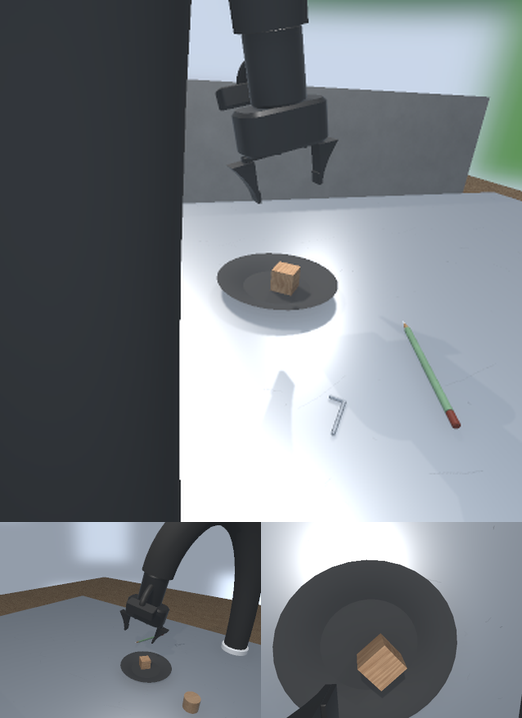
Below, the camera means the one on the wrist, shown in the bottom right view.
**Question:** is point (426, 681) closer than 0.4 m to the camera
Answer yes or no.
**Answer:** yes

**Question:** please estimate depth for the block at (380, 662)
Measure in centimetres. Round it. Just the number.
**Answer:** 20

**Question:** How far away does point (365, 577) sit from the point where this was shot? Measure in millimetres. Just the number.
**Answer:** 199

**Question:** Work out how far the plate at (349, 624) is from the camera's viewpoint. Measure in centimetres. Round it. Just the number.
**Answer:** 22

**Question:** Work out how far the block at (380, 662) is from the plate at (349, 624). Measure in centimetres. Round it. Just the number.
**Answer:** 4

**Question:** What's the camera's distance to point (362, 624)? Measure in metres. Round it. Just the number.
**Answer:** 0.22

